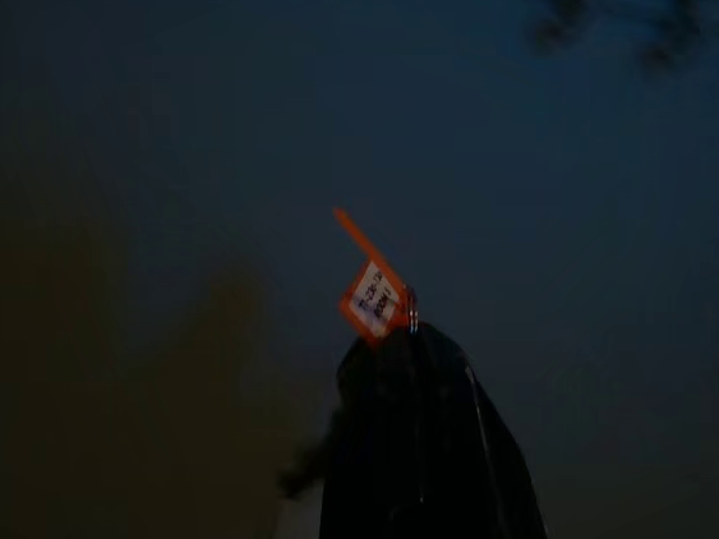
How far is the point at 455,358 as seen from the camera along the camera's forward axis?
0.307ft

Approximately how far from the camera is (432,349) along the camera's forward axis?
0.095 m

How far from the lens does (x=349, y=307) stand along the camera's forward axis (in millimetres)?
130

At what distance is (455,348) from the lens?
10.0cm

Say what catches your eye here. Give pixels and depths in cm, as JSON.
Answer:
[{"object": "orange tag", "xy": [373, 299], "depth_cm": 12.5}]
